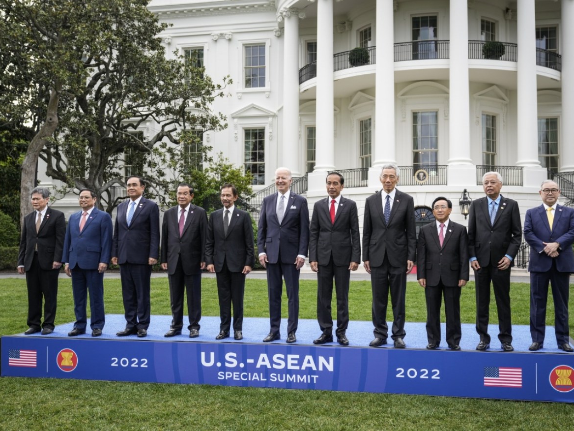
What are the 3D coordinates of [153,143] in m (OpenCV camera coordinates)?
(-5.53, -2.96, 23.97)

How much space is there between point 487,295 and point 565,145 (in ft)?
69.7

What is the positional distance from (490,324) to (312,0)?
1990 centimetres

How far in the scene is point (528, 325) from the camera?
914cm

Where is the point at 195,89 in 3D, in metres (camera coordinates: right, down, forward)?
(-3.62, -4.98, 22.84)

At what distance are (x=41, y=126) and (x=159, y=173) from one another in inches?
220

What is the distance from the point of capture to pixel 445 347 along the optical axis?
6774 millimetres

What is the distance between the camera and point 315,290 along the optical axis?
14.9 metres

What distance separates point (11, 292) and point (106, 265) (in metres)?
8.73

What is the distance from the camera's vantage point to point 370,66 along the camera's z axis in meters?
23.9

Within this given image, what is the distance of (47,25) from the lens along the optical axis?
20.4 meters

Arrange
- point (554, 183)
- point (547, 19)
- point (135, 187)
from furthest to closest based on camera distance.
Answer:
point (547, 19), point (135, 187), point (554, 183)

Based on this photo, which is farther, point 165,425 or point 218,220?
point 218,220

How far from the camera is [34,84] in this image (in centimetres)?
2208

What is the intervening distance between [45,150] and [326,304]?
19.5m

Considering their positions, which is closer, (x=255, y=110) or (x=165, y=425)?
(x=165, y=425)

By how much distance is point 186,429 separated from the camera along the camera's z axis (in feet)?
17.8

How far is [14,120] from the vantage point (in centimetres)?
2178

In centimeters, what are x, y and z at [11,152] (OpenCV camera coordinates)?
(-1215, -279, 2563)

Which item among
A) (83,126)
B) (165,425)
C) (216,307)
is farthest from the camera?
(83,126)

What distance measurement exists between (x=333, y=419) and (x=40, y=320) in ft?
15.6

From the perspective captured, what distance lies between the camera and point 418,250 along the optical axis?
6885 mm

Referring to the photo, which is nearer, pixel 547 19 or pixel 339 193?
pixel 339 193
